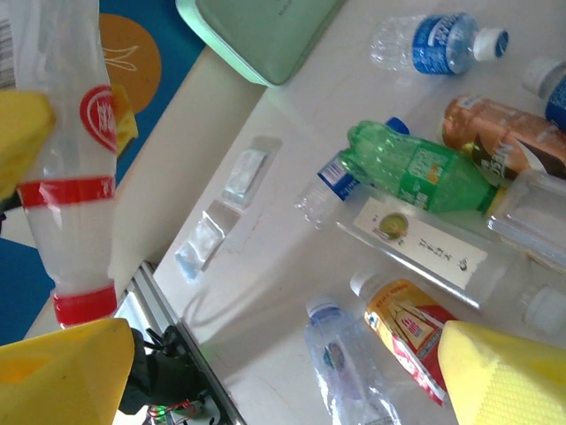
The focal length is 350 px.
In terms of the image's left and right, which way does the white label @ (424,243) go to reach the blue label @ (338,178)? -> left
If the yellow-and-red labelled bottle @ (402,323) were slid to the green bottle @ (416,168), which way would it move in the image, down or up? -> up
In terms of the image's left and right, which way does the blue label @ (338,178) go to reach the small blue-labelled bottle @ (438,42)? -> right
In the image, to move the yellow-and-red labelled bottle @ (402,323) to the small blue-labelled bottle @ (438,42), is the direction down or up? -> up
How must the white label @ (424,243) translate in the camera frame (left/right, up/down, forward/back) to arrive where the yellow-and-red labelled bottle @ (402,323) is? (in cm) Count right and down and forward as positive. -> (-2.4, 6.3, -1.5)
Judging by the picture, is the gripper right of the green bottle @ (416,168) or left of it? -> left
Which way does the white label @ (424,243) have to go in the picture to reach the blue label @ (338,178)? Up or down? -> up
